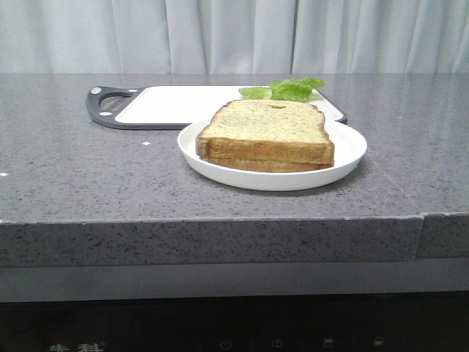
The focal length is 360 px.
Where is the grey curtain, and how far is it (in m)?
(37, 37), 0.816 m
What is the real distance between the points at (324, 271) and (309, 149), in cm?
10.6
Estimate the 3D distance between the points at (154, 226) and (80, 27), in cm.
73.7
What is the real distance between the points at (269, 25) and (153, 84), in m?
0.298
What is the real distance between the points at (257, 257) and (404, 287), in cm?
14.4
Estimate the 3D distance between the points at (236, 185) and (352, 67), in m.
0.679
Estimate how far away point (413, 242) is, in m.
0.273
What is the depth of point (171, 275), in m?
0.303
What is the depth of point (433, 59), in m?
0.856
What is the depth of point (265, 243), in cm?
27.0
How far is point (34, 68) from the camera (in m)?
0.835
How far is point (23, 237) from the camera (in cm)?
26.2
